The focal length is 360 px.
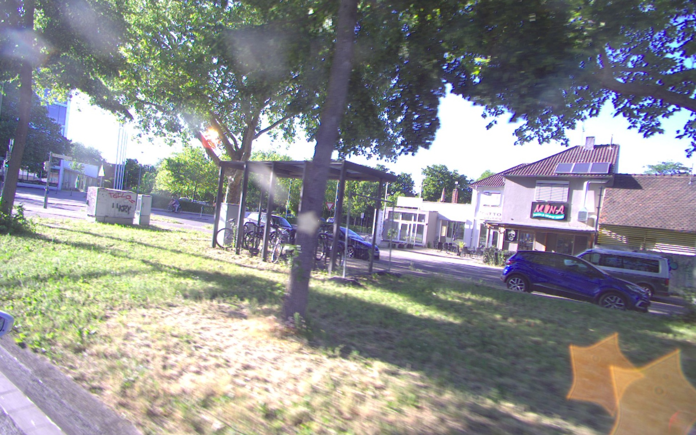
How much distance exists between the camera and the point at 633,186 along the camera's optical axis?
921 inches

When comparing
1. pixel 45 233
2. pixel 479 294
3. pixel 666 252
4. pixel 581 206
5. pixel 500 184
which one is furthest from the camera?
pixel 500 184

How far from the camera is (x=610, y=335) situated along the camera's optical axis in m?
5.72

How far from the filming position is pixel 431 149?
18.2 feet

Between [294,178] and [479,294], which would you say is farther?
[294,178]

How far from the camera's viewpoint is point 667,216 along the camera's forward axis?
68.4 feet

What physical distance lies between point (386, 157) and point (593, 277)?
27.7 ft

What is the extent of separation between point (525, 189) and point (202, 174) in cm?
5313

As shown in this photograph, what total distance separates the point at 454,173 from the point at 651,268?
62.5 m

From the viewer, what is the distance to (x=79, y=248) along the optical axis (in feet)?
26.5

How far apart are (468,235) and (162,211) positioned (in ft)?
114

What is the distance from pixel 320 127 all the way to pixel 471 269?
1855cm

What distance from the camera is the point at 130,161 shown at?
215 ft

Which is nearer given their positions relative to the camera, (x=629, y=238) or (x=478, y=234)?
(x=629, y=238)

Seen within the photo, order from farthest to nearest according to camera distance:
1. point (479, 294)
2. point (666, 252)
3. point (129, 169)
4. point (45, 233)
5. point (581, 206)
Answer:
1. point (129, 169)
2. point (581, 206)
3. point (666, 252)
4. point (45, 233)
5. point (479, 294)

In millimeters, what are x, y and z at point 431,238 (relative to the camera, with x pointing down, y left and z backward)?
(1135, -8832, -38312)

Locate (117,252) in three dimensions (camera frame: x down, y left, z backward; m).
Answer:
(0.57, 5.41, -8.36)

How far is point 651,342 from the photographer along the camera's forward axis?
5.62 meters

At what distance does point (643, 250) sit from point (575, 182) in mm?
7377

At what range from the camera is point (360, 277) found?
912 cm

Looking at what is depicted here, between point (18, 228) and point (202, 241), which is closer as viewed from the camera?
point (18, 228)

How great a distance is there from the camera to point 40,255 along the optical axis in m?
6.37

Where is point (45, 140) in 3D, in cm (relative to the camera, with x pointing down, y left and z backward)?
(-1229, 4489, -5290)
